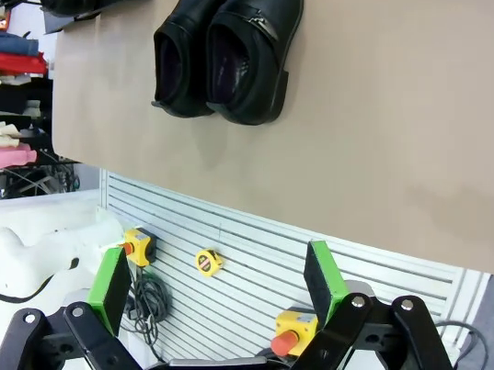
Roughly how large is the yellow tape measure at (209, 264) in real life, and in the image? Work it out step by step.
Actual size ≈ 5.8 cm
Edges: (200, 251), (215, 272)
Size in the image = √((215 − 200)² + (272 − 251)²) = 26 px
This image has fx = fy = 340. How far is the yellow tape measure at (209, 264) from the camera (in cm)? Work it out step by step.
Distance = focal length × actual size ÷ size in the image = 340 × 5.8 ÷ 26 = 75.8 cm
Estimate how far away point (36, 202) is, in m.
1.894
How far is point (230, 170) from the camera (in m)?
0.501
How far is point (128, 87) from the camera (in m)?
0.671
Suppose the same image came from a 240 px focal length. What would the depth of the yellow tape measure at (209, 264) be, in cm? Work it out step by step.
Distance = focal length × actual size ÷ size in the image = 240 × 5.8 ÷ 26 = 53.5 cm
